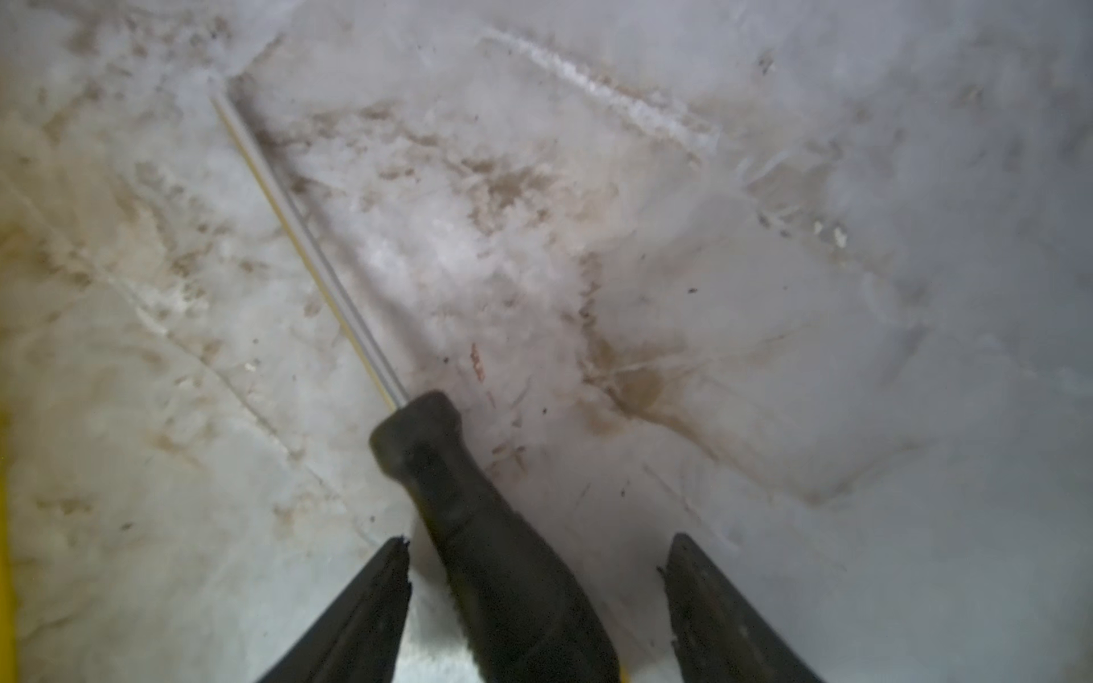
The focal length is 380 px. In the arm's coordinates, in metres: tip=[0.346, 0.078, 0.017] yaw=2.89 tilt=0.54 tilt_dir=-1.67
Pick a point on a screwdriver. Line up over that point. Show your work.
Screwdriver: pixel (537, 634)
Spot straight below the gripper: (533, 557)
Offset right in the picture ~ 0.002 m
Offset up in the picture ~ -0.010 m
Picture right, in the arm's axes = (cos(yaw), sin(yaw)) = (cos(2.89), sin(2.89)) = (-0.969, 0.249)
Picture up, in the arm's axes = (-sin(yaw), cos(yaw)) = (-0.249, -0.969)
Move = offset right * picture right + offset up * picture up = 0.002 * (-0.969, 0.249) + (-0.010) * (-0.249, -0.969) = (0.001, 0.010) m
New position = tip + move = (0.346, 0.078) + (0.001, 0.010) = (0.347, 0.088) m
Distance to move = sqrt(0.001**2 + 0.010**2) = 0.010 m
Lined up before moving (within 0.02 m)? 0.010 < 0.02, so yes
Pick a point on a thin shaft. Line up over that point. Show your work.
Thin shaft: pixel (339, 302)
Spot straight below the gripper: (533, 557)
Offset right in the picture ~ -0.052 m
Offset up in the picture ~ 0.061 m
Picture right, in the arm's axes = (cos(yaw), sin(yaw)) = (cos(2.89), sin(2.89)) = (-0.969, 0.249)
Picture up, in the arm's axes = (-sin(yaw), cos(yaw)) = (-0.249, -0.969)
Move = offset right * picture right + offset up * picture up = -0.052 * (-0.969, 0.249) + 0.061 * (-0.249, -0.969) = (0.035, -0.072) m
New position = tip + move = (0.346, 0.078) + (0.035, -0.072) = (0.381, 0.006) m
Distance to move = sqrt(0.035**2 + (-0.072)**2) = 0.080 m
Lined up before moving (within 0.02 m)? 0.080 >= 0.02, so no
